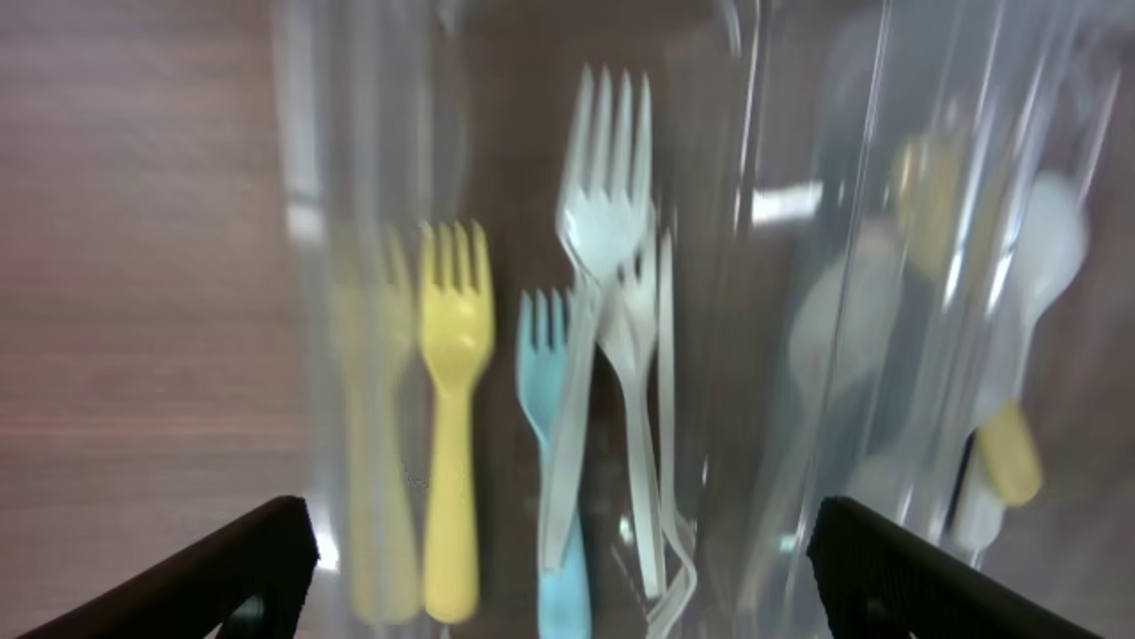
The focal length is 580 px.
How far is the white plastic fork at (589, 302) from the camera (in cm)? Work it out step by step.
Physical size ≈ 18.9 cm
Endpoints: (549, 569), (624, 74)
Size in pixels = √((624 - 549)² + (569 - 74)²) = 501 px
Distance from the camera = focal length × physical size / size in pixels = 580 × 18.9 / 501 = 21.9 cm
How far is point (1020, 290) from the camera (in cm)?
21.5
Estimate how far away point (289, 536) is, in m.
0.09
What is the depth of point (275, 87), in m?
0.18
